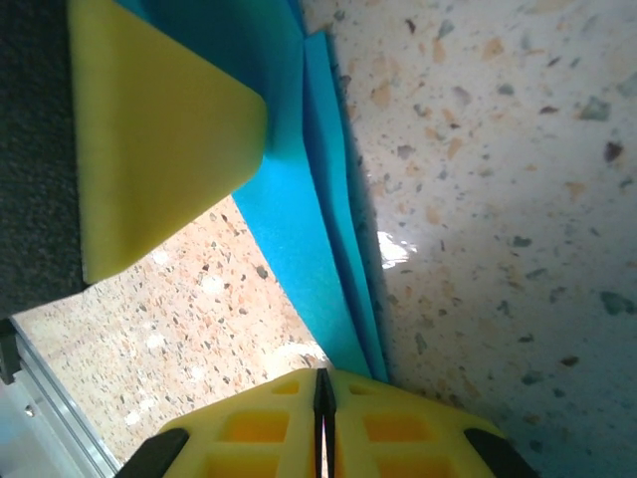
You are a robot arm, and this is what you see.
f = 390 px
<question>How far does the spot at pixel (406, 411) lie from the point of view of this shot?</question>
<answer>~0.069 m</answer>
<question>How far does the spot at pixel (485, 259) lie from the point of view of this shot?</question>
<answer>~0.063 m</answer>
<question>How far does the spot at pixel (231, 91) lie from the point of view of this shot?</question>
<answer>~0.062 m</answer>
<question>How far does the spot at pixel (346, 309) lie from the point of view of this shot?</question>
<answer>~0.081 m</answer>
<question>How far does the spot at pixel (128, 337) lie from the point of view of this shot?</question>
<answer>~0.160 m</answer>
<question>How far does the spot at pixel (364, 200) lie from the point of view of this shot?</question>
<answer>~0.074 m</answer>
